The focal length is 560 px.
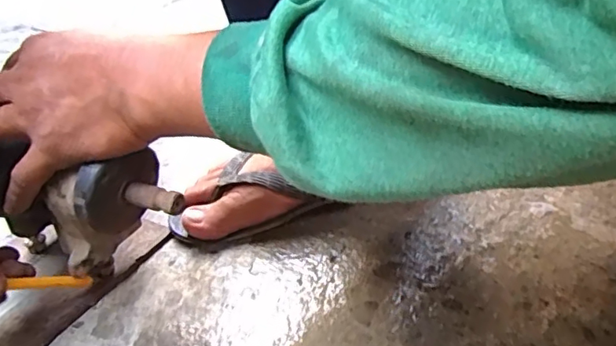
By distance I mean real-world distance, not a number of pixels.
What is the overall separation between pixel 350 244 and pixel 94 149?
20.7cm

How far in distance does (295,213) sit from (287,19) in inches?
10.29

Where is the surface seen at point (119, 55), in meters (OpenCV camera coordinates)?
(-0.109, -0.067, 0.326)

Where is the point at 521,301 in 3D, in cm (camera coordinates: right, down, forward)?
(14.2, 8.6, 37.8)

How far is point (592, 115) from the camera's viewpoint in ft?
0.476

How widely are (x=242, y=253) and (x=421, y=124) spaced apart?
290 mm

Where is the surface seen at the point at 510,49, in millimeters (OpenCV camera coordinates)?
(57, -35, 162)

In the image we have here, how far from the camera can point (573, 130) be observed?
14.8 centimetres

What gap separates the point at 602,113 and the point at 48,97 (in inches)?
11.74

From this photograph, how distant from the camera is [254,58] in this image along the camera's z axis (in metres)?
0.245

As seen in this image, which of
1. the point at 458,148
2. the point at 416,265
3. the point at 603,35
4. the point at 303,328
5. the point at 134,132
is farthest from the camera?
the point at 416,265

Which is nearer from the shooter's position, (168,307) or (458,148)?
(458,148)

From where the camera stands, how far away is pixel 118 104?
324 mm

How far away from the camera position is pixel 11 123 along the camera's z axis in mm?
336

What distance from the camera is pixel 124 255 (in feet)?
1.460

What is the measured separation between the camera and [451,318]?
1.210 ft

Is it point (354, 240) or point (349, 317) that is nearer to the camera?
point (349, 317)

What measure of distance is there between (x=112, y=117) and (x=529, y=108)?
0.808ft

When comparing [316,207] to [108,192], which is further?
[316,207]

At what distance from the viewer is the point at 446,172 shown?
0.183 metres

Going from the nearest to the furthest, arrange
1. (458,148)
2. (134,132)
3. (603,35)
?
(603,35)
(458,148)
(134,132)

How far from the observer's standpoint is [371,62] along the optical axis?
0.201m
